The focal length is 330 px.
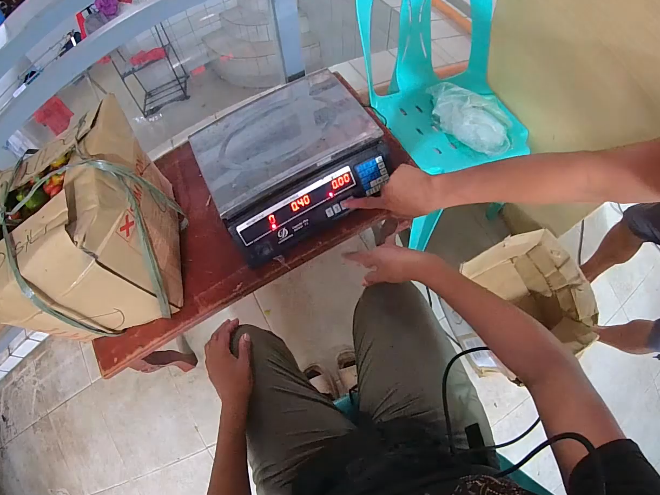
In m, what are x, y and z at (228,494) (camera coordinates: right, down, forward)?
(-0.147, 0.326, 0.342)

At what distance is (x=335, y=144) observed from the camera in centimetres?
60.7

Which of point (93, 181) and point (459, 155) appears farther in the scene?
point (459, 155)

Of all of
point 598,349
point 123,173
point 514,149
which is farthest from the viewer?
point 598,349

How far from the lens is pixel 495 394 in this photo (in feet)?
2.954

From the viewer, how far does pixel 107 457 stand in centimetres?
86.0

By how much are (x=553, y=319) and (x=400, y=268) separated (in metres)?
0.790

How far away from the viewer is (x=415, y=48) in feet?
2.520

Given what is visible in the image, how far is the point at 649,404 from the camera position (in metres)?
0.786

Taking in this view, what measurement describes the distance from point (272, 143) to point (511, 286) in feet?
2.884

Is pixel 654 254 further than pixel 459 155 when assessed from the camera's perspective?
Yes

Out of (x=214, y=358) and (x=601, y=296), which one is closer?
(x=214, y=358)

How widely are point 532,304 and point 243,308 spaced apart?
977mm

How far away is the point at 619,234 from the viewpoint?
0.668m

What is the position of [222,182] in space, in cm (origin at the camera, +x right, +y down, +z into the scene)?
(-20.2, -12.2, 59.1)

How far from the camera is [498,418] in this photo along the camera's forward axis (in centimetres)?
88.1

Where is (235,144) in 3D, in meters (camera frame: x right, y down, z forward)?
(-0.191, -0.206, 0.621)

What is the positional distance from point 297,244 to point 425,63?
2.068 ft

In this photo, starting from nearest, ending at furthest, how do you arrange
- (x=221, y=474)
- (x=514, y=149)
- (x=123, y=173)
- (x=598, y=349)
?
(x=221, y=474)
(x=123, y=173)
(x=514, y=149)
(x=598, y=349)

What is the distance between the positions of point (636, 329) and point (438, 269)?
0.709 metres

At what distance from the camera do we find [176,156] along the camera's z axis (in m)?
0.773

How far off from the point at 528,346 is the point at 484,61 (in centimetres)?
82.3

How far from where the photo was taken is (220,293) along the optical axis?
63.6 cm
